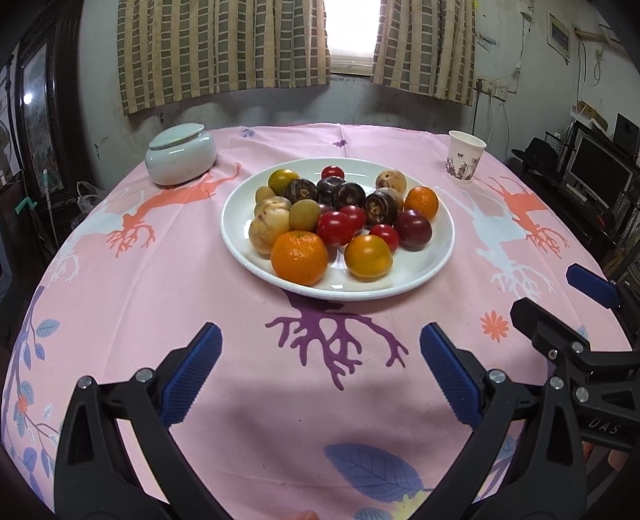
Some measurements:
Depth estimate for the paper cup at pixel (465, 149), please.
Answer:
33.3 centimeters
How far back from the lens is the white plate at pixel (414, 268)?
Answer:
22.4 centimeters
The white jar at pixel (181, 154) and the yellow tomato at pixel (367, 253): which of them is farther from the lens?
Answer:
the white jar
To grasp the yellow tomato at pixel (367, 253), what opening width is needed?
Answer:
4.1 centimeters
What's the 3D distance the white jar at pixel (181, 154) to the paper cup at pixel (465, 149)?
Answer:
47.1 centimeters
